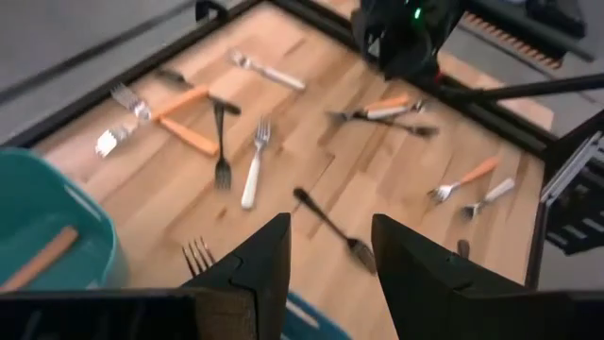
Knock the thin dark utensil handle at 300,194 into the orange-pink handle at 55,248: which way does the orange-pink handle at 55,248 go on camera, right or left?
left
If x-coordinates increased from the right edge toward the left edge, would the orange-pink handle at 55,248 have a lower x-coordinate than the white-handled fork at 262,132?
no
